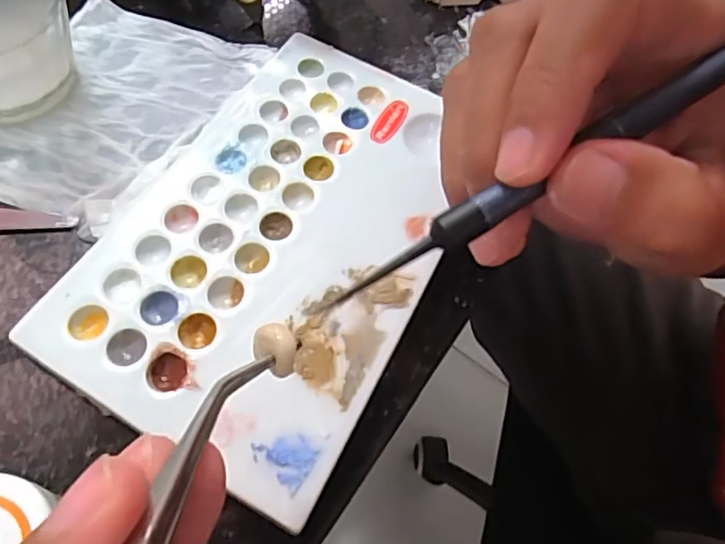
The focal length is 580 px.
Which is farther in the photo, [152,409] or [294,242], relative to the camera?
[294,242]

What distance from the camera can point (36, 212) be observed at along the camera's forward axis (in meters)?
0.185

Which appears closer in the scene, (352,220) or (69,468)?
(69,468)

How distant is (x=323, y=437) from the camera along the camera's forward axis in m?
0.157

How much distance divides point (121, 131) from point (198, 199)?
48 mm

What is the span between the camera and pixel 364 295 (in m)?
0.178

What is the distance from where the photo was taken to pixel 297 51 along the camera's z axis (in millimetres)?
220

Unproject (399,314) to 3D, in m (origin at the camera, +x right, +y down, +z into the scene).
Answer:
(0.010, 0.012, 0.177)

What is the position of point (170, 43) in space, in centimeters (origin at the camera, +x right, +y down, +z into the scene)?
(-8.1, -9.6, 23.0)

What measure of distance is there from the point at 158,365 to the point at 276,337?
0.055m

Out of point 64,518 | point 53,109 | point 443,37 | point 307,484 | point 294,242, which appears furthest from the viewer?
point 443,37

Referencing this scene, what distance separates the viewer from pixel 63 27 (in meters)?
0.191

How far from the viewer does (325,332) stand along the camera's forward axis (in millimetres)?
171

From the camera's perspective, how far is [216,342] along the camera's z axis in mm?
165

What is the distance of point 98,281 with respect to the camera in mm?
169

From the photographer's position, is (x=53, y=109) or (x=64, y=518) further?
(x=53, y=109)

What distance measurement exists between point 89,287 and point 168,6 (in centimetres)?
17.3

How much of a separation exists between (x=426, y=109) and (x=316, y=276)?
84mm

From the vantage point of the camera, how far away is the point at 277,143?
0.661 feet

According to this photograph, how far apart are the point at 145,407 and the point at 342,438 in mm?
52

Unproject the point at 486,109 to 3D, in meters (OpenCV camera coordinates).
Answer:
(0.028, -0.038, 0.130)

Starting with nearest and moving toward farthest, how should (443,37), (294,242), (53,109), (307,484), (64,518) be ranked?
1. (64,518)
2. (307,484)
3. (294,242)
4. (53,109)
5. (443,37)

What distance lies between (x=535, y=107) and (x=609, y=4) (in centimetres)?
2.5
